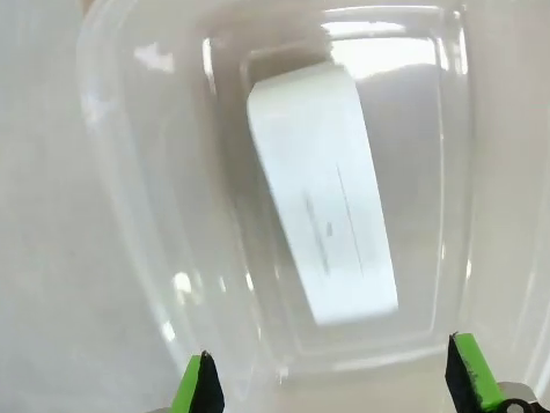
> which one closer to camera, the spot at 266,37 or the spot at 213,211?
spot at 266,37
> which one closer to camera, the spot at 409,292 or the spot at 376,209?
spot at 376,209
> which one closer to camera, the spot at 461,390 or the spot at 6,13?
spot at 461,390
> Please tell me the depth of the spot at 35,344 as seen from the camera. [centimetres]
33.3
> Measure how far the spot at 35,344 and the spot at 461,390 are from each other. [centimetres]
36.6
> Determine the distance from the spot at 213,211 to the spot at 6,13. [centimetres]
19.6
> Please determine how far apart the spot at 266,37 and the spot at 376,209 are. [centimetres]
11.4
